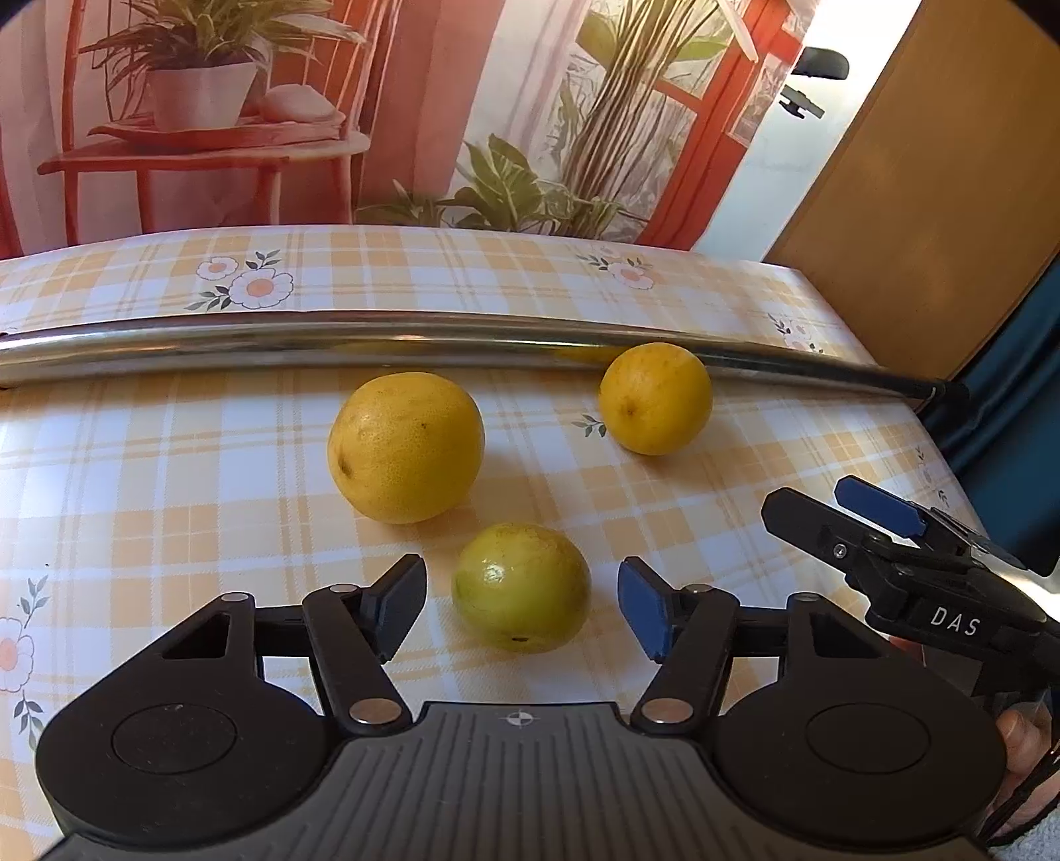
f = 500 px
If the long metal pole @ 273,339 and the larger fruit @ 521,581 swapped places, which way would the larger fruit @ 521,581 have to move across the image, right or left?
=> left
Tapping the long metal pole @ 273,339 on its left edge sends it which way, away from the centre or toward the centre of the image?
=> toward the centre
